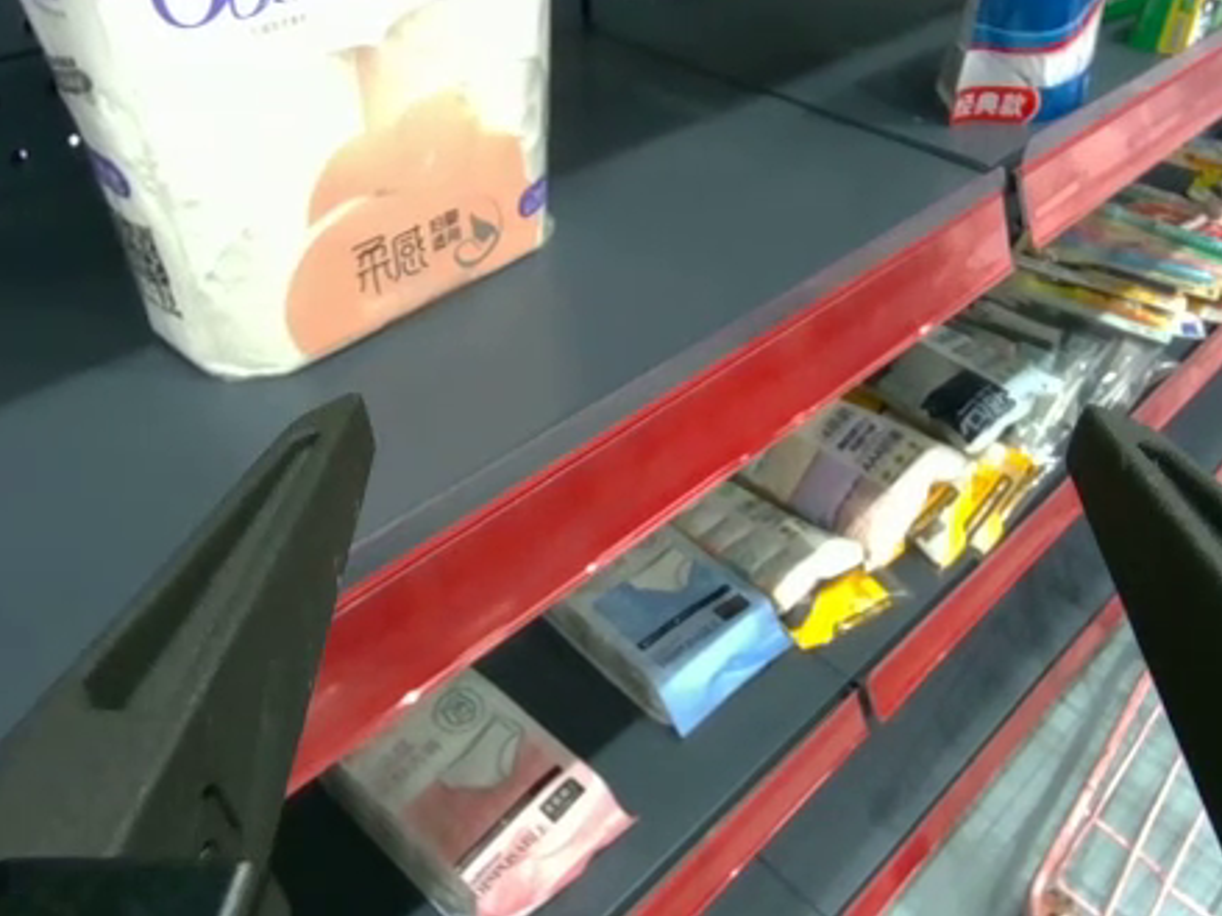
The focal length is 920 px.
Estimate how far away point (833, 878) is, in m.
1.018
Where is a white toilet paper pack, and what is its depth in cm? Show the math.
Location: (482, 806)
Endpoints: (405, 868), (548, 736)
Span in the image = sqrt((548 - 405)^2 + (868 - 736)^2) = 195 px
True span: about 12.7 cm
Depth = focal length * true span / span in the image = 920 * 12.7 / 195 = 59.9 cm
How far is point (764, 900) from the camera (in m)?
1.001
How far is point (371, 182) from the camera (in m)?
0.303
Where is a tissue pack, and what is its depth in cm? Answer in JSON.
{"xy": [304, 96], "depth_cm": 27.0}
